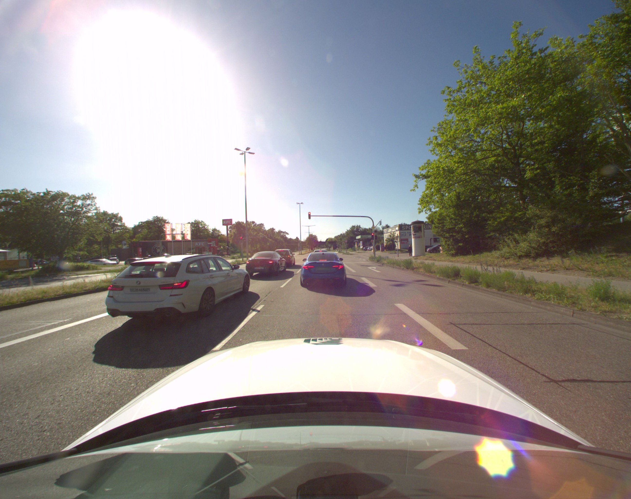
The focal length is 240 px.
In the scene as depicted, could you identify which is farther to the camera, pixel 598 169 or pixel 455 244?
pixel 455 244

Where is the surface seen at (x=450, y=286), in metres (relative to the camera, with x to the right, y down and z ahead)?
(5.19, 1.49, 9.37)

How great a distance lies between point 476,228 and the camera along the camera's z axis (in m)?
17.6

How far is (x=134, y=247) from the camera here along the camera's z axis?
6720 centimetres

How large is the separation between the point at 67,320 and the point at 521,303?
11377 mm

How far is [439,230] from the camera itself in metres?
20.5

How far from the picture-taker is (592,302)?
16.8 ft

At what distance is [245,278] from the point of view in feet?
27.4

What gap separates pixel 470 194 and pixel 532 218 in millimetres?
6120

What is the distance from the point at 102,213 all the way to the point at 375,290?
3341cm

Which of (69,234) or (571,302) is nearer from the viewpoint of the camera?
(571,302)

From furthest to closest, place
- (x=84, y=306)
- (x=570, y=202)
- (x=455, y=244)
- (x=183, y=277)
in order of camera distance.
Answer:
1. (x=455, y=244)
2. (x=570, y=202)
3. (x=84, y=306)
4. (x=183, y=277)

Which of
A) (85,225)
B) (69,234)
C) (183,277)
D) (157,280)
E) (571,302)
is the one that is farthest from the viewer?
(85,225)

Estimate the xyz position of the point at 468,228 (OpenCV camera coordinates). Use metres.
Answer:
(10.97, -1.44, 17.48)

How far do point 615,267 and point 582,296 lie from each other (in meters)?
4.94

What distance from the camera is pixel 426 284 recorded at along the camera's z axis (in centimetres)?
986

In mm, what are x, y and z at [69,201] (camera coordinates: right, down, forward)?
(-24839, -4587, 23390)

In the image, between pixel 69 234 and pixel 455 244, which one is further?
pixel 69 234

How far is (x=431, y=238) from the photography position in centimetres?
5685

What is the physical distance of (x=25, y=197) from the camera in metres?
21.7

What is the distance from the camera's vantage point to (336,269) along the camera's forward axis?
918 centimetres

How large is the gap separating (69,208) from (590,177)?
40954mm

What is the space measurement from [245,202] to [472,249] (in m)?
25.2
